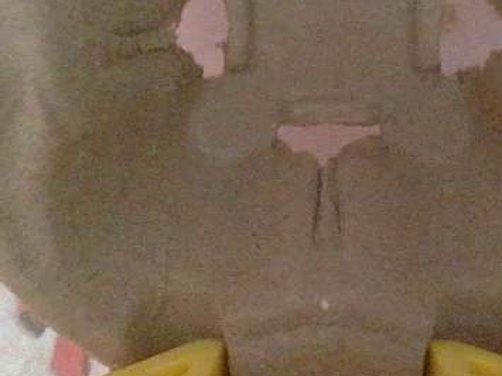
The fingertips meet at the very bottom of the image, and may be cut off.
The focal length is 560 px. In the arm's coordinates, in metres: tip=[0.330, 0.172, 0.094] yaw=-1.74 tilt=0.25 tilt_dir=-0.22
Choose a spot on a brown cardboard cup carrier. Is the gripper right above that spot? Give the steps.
Brown cardboard cup carrier: pixel (317, 101)
Going straight down, the gripper lands at: (327, 368)
Offset right in the image ≈ -0.001 m
Offset up in the image ≈ 0.041 m
Image right, in the arm's axes = (cos(yaw), sin(yaw)) = (cos(-1.74), sin(-1.74)) = (-0.168, -0.986)
Image up, in the arm's axes = (-sin(yaw), cos(yaw)) = (0.986, -0.168)
Move = offset right × image right + offset up × image up = -0.001 × (-0.168, -0.986) + 0.041 × (0.986, -0.168) = (0.041, -0.006) m
Goal = tip + move = (0.330, 0.172) + (0.041, -0.006) = (0.371, 0.166) m
Distance to move = √(0.041² + (-0.006)²) = 0.041 m
Lined up (within 0.02 m)? 0.041 ≥ 0.02, so no
